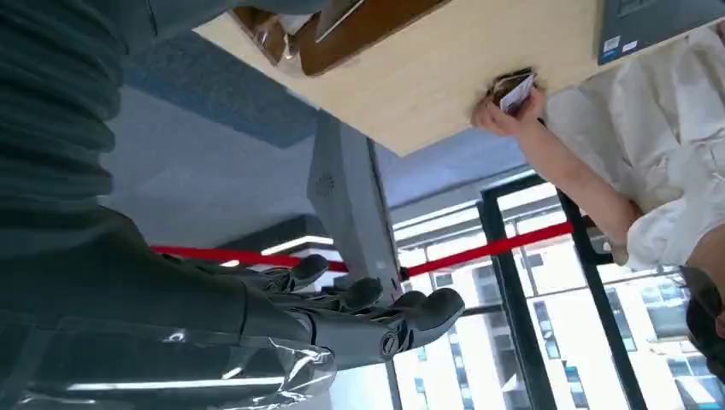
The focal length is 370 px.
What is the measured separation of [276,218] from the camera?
3467 millimetres

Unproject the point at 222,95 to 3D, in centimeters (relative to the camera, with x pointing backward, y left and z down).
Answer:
(-161.2, 61.4, -49.2)

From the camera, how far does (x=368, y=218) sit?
4.682ft

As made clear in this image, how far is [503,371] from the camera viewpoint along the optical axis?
3.339 m

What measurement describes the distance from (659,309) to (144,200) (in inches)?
153.69

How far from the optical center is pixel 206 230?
11.178 ft

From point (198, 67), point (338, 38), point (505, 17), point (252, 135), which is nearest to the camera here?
point (338, 38)

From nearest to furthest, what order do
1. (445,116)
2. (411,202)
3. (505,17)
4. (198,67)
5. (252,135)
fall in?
(505,17), (445,116), (198,67), (252,135), (411,202)

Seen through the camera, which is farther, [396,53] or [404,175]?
[404,175]

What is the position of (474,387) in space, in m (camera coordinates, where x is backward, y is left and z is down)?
(-3.440, -1.045, 1.685)

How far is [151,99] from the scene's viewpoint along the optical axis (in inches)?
61.25

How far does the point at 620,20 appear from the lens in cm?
43.0

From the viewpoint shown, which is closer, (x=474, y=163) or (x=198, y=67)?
(x=198, y=67)

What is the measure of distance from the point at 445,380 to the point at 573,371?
1146 mm

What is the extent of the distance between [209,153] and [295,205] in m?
1.208

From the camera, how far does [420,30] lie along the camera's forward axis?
0.402 m

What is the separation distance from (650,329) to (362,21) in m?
3.604

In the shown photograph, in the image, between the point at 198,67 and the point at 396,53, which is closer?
the point at 396,53

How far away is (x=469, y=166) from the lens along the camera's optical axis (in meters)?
3.112

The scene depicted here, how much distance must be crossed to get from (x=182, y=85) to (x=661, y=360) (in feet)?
11.979

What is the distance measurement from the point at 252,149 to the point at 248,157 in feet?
0.333

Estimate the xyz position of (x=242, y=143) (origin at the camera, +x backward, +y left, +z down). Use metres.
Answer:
(-2.043, 0.668, -0.352)

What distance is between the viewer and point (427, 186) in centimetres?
344.4
